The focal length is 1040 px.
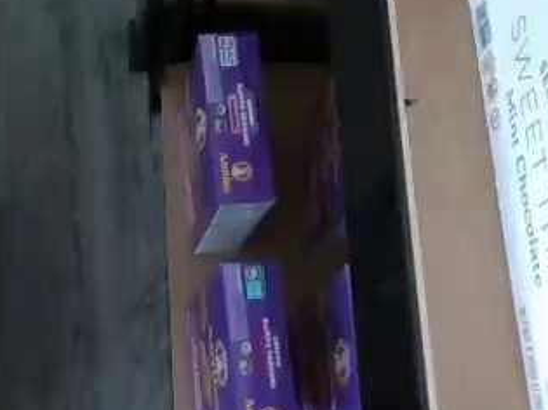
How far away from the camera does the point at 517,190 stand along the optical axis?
0.318 meters

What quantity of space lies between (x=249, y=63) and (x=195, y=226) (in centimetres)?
18.2

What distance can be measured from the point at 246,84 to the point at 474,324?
1.678 feet

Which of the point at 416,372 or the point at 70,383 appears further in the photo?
the point at 70,383

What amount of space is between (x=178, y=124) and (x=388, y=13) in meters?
0.678

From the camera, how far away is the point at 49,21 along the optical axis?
1087 millimetres

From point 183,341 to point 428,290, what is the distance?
2.169ft

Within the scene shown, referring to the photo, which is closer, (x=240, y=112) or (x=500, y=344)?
(x=500, y=344)

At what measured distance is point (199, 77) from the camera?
832 millimetres

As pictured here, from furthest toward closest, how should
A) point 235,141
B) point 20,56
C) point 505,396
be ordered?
1. point 20,56
2. point 235,141
3. point 505,396

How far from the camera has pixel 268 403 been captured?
75.1 centimetres

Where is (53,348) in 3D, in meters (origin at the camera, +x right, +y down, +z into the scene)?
(-0.207, 0.134, 1.003)

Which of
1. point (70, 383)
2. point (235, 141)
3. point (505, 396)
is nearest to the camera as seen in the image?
point (505, 396)

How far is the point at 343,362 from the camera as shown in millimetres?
805

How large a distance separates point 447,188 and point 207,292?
0.527m

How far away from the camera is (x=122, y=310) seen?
3.363 ft

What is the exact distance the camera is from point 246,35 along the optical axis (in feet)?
2.694

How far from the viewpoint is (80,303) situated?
3.342 ft

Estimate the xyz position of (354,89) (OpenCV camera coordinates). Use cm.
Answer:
(2.9, -4.2, 38.2)

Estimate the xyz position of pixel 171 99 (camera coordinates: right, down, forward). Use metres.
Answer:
(-0.101, -0.103, 1.023)

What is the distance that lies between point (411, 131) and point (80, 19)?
0.816m

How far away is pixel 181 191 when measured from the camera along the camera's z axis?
0.999 m
